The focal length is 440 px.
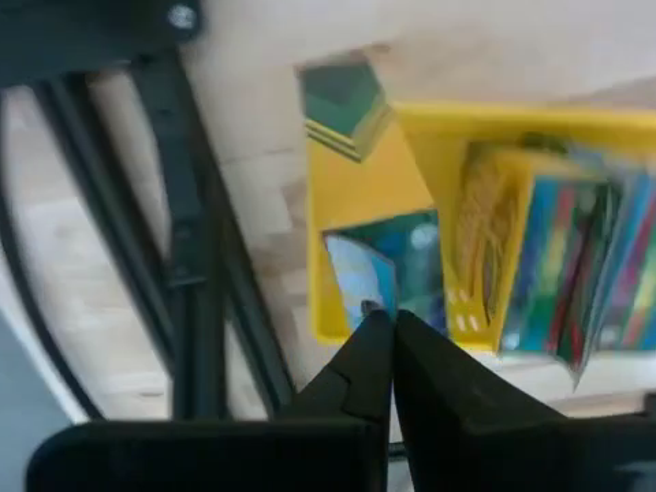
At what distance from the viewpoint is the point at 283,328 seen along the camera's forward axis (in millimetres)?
301

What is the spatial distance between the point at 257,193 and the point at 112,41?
0.331ft

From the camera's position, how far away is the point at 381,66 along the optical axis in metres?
0.23

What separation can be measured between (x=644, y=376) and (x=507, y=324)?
0.684ft

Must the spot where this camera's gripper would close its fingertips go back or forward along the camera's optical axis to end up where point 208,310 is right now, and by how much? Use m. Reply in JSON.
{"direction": "forward", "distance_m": 0.104}

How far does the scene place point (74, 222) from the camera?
0.28m

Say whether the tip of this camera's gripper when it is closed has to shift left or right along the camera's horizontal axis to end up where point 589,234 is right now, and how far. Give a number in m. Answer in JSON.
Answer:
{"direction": "right", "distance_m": 0.074}

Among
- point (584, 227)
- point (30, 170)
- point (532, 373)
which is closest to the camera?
point (584, 227)

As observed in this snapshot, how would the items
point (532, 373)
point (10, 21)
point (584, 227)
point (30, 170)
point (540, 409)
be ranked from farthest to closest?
point (532, 373), point (30, 170), point (10, 21), point (584, 227), point (540, 409)

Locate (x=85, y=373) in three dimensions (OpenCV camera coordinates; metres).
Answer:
(-0.174, 0.092, 0.326)

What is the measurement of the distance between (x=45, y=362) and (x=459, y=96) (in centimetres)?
32.5

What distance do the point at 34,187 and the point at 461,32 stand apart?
10.01 inches

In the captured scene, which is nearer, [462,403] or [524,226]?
[462,403]

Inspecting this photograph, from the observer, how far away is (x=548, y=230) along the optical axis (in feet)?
0.49

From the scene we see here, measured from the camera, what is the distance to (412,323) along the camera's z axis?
95mm

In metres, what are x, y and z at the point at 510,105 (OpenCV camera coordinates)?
(0.096, -0.074, 0.227)

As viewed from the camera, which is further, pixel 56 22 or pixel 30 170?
pixel 30 170

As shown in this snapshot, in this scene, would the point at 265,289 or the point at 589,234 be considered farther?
the point at 265,289

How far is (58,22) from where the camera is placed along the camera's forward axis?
0.674 feet

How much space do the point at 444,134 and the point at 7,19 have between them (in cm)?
20.5

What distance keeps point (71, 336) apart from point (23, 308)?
35 millimetres

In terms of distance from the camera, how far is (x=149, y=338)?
11.33 inches

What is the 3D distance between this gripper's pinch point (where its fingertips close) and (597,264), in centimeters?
9.0

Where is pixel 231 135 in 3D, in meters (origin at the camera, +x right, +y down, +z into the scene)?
(-0.053, -0.061, 0.248)

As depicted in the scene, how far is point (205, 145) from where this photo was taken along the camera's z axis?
0.24m

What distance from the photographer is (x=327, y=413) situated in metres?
0.06

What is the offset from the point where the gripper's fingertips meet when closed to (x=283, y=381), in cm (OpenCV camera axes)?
(-4.6, 7.2, 19.2)
